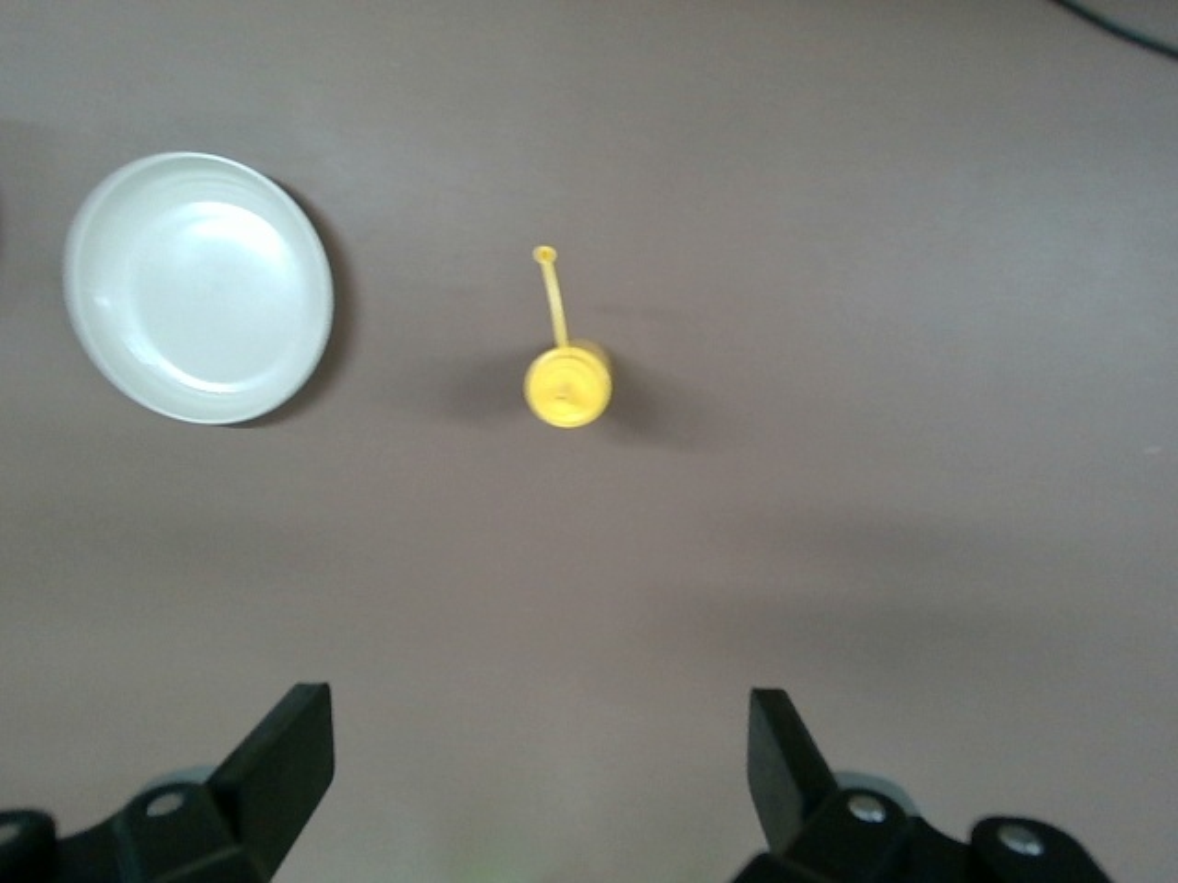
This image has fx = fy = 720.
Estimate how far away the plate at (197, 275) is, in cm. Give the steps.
Real span ~ 19.9 cm
Edge pixels: (198, 153), (198, 422)
Span in the image = 422 - 153 = 269 px
Distance = focal length * real span / span in the image = 720 * 19.9 / 269 = 53.3 cm
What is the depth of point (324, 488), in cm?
57.8
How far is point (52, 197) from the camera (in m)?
0.55
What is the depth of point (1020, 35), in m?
0.50
